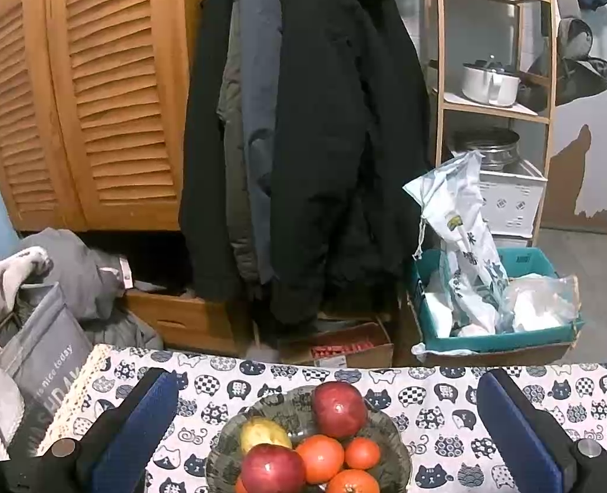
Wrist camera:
The distance between the camera and the spot at <591, 375> comes out to 424 mm.
The z-distance from the camera to the spot at <93, 401> is 471 mm.
From the lens, the spot at <47, 443> is about 387 mm away.
